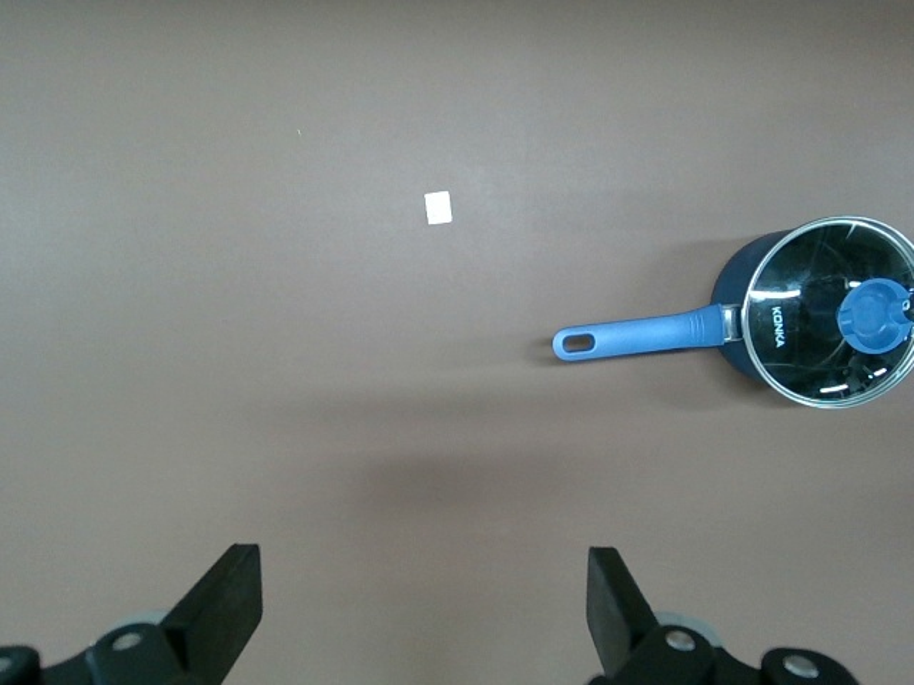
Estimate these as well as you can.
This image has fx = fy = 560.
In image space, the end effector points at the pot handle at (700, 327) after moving up.
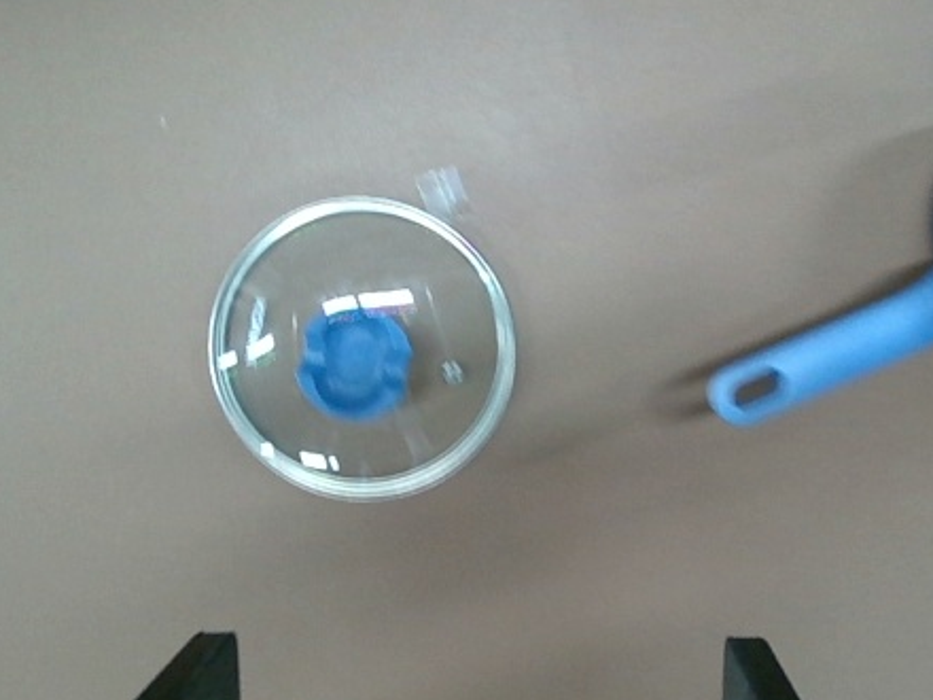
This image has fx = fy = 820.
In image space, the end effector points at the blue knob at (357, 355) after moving up.
